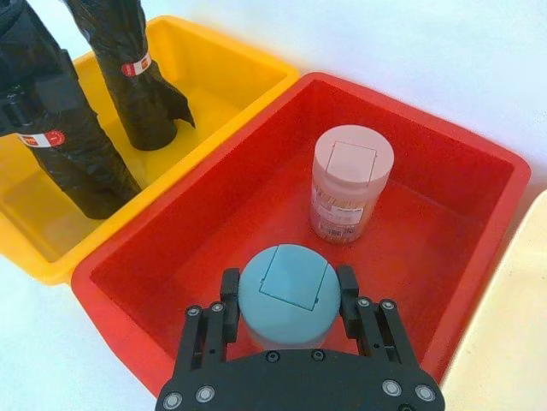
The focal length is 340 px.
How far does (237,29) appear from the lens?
0.326m

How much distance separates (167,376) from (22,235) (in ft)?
0.399

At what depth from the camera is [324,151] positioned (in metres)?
0.212

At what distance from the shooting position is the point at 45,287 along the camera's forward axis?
0.251 m

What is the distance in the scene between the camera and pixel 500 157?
0.223m

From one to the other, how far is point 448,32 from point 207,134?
0.717 feet

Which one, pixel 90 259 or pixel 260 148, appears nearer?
pixel 90 259

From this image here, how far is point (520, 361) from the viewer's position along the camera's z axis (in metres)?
0.217

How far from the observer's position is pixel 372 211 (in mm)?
235

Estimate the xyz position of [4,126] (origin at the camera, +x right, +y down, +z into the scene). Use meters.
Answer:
(-0.147, -0.043, 0.181)

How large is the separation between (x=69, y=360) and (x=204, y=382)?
0.608ft

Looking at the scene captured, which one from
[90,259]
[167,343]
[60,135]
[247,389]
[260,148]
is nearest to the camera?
[247,389]

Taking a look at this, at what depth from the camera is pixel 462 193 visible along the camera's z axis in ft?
0.843

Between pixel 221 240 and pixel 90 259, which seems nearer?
pixel 90 259

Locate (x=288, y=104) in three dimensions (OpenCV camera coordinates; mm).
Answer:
(10, -79, 262)

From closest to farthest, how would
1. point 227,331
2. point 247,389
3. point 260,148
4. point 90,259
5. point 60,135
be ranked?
point 247,389 → point 227,331 → point 90,259 → point 60,135 → point 260,148

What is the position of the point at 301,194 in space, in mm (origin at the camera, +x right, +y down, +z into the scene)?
(22, -9, 288)

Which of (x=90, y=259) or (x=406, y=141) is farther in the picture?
(x=406, y=141)

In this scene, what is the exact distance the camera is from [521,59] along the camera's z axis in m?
0.198

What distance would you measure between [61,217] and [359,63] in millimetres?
276

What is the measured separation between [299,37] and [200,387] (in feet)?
0.912

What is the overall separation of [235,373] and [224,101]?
30.7 cm

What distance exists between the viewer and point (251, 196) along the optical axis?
28.5 centimetres
